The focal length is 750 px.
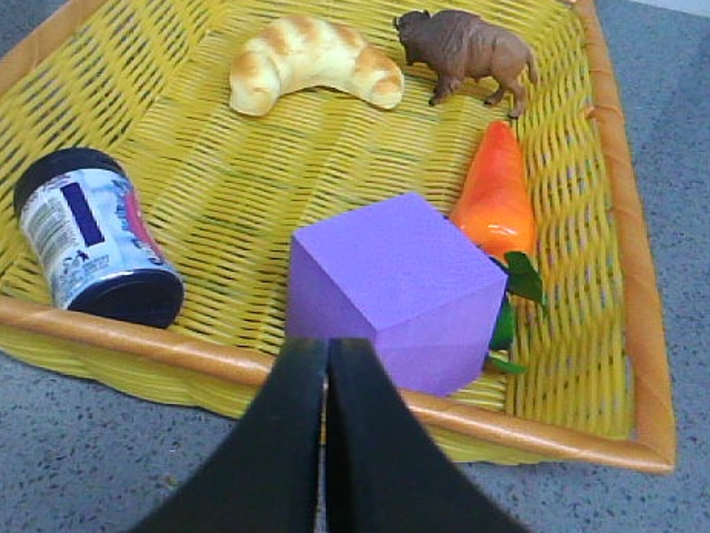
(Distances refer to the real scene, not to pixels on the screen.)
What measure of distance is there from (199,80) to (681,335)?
0.31 metres

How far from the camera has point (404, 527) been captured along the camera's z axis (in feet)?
0.22

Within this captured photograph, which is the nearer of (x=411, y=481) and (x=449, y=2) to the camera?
(x=411, y=481)

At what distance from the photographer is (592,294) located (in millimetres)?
315

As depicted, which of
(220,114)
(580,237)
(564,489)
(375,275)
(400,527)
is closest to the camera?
(400,527)

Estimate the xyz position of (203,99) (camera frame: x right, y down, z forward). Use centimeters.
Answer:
(-9.1, -10.1, 44.6)

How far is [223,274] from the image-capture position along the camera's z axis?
0.35 meters

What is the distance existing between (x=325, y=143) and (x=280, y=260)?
0.335 feet

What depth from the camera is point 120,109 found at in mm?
402

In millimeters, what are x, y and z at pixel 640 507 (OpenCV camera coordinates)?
(111, 94, 312)

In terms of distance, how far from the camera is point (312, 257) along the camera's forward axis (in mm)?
285

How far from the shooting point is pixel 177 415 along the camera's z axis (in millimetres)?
303

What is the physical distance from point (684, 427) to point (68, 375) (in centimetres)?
26.2

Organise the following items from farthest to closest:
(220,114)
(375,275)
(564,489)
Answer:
(220,114) → (564,489) → (375,275)

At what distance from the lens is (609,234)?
0.33m

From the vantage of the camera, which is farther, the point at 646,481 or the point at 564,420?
the point at 646,481

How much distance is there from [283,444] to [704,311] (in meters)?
0.37

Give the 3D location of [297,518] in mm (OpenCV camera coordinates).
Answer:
(-5, 22, 69)

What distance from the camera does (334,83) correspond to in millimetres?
468

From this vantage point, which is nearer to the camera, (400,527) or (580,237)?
(400,527)

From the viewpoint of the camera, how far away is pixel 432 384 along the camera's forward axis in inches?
11.89

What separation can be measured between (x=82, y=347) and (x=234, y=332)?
0.273 feet

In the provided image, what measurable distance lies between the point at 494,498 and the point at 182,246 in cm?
17.7
